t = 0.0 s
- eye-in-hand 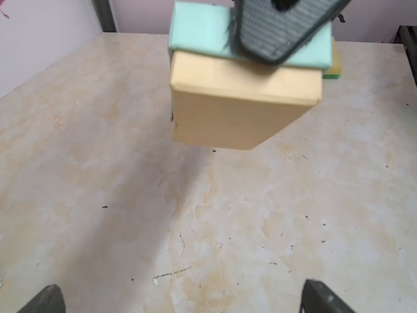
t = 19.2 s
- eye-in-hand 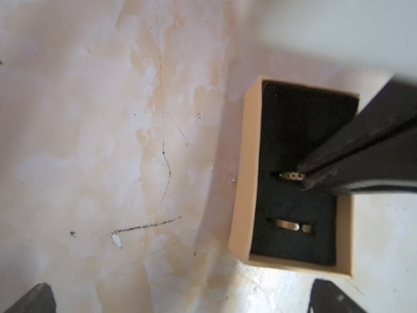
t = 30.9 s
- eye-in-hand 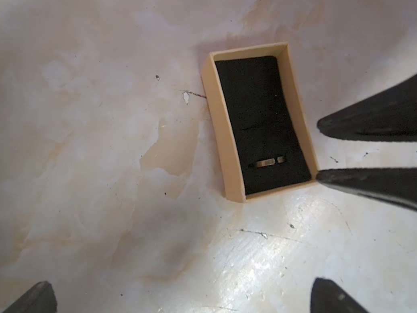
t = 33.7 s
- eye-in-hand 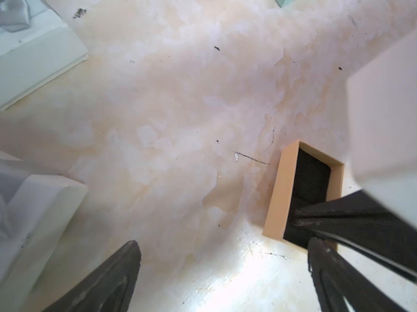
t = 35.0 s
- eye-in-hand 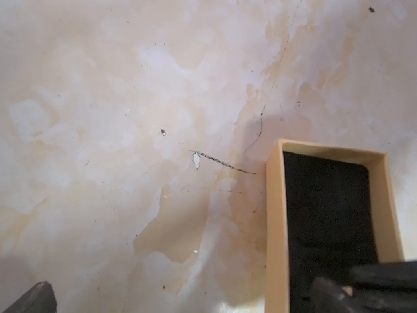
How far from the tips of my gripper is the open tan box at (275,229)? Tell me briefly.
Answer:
5.3 cm, roughly.
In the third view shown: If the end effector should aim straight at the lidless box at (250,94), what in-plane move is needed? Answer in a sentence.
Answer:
Move 4.1 cm right and 4.1 cm up.
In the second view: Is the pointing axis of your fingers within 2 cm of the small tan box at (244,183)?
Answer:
nope
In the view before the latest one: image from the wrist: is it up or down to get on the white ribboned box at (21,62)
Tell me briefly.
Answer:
In the picture, up.
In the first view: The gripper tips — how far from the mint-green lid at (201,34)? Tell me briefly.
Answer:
8.3 cm, roughly.
